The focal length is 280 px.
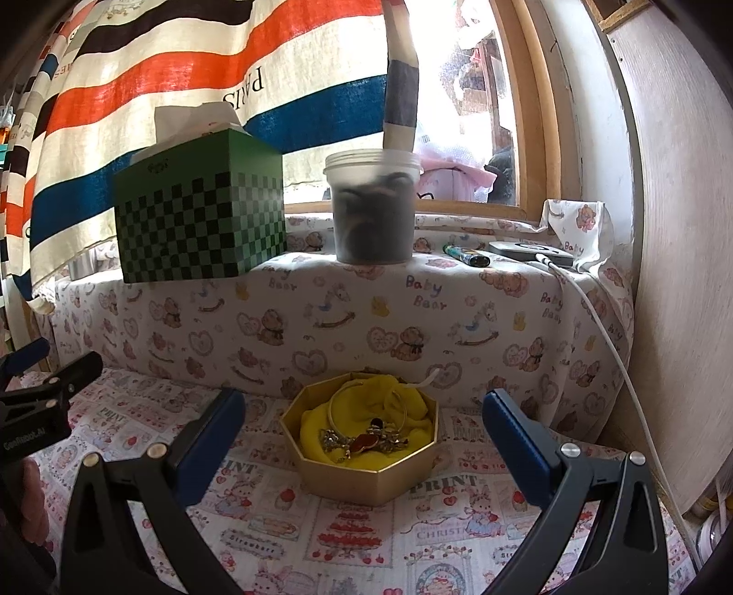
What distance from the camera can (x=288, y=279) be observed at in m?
0.24

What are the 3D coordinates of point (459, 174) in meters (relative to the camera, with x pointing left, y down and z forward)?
(-0.147, -0.208, 0.383)

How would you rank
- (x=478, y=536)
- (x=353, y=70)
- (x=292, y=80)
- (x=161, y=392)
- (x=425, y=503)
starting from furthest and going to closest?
(x=161, y=392)
(x=292, y=80)
(x=353, y=70)
(x=425, y=503)
(x=478, y=536)

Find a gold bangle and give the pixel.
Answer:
(367,402)

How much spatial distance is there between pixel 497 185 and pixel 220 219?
408mm

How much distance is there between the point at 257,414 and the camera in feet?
0.85

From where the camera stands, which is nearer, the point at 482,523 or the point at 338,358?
the point at 482,523

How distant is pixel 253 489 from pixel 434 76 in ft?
1.94

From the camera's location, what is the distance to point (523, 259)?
25.2 cm

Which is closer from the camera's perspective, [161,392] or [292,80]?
[292,80]

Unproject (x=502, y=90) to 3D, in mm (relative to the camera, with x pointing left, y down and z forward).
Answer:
(-227, -359, 315)

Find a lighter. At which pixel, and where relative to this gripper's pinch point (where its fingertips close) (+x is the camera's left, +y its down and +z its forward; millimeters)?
[467, 256], offset (-96, -86, 121)

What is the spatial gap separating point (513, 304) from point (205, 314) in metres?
0.30

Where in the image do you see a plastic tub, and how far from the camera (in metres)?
(374, 210), 0.236 metres

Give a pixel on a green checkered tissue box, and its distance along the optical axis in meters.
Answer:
(202, 215), 0.205 meters

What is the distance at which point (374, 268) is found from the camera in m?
0.24

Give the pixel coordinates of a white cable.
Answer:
[596,311]

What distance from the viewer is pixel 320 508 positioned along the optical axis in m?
0.16

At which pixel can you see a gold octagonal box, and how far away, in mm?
(367, 476), 152 mm

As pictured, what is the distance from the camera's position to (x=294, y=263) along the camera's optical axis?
10.02 inches

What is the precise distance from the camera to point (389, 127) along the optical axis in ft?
0.71

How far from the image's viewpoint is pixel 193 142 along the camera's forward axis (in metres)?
0.18

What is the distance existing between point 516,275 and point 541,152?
0.26 meters
